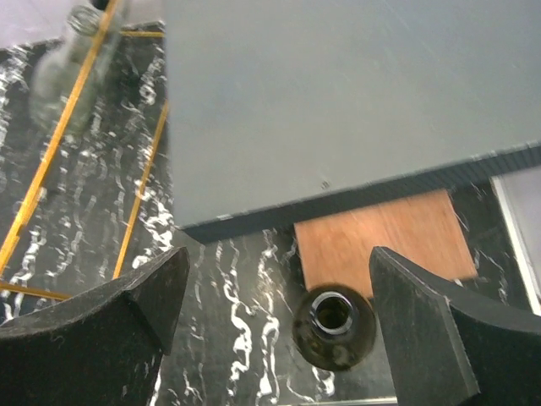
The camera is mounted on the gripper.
Q: how far are the fingertips from the wooden board located at (410, 224)?
(A) 73.6 cm
(B) 134.0 cm
(C) 243.8 cm
(D) 40.5 cm
(D) 40.5 cm
